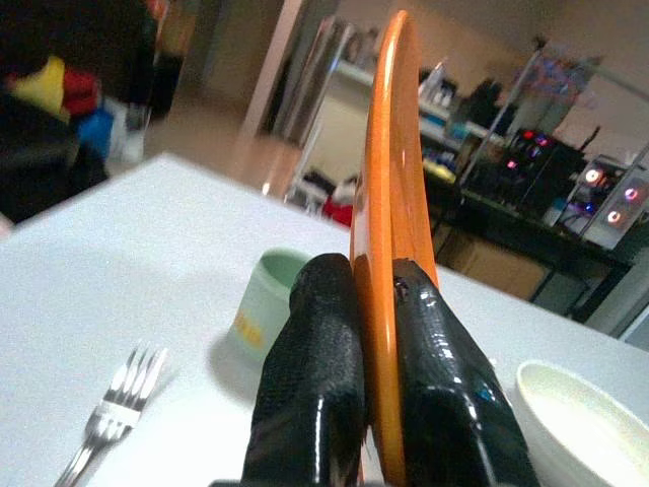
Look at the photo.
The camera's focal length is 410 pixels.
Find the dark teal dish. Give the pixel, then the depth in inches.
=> This photo doesn't show any dark teal dish.
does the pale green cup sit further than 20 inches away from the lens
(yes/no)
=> no
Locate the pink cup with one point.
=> This photo doesn't show any pink cup.
